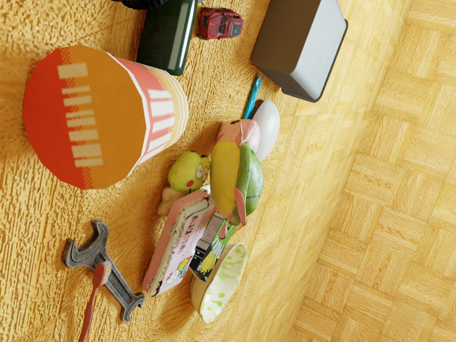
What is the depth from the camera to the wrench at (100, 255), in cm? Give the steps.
Edges: (69, 238), (141, 307)
Physical size across the line of sight ~ 14.3 cm
Apparent size = sqrt((141 - 69)**2 + (307 - 238)**2) = 100 px
Focal length ~ 440 px
Distance = focal length * physical size / apparent size = 440 * 14.3 / 100 = 62.9 cm
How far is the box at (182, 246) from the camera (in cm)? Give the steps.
Edges: (205, 186), (155, 295)
Physical size across the line of sight ~ 19.2 cm
Apparent size = sqrt((205 - 155)**2 + (295 - 186)**2) = 120 px
Distance = focal length * physical size / apparent size = 440 * 19.2 / 120 = 70.4 cm
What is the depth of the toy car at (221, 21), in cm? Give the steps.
Edges: (198, 23), (243, 23)
Physical size across the line of sight ~ 6.4 cm
Apparent size = 243 - 198 = 45 px
Distance = focal length * physical size / apparent size = 440 * 6.4 / 45 = 62.6 cm
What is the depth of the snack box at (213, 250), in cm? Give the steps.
Edges: (225, 219), (194, 274)
Physical size across the line of sight ~ 11.7 cm
Apparent size = sqrt((225 - 194)**2 + (274 - 219)**2) = 63 px
Distance = focal length * physical size / apparent size = 440 * 11.7 / 63 = 81.7 cm
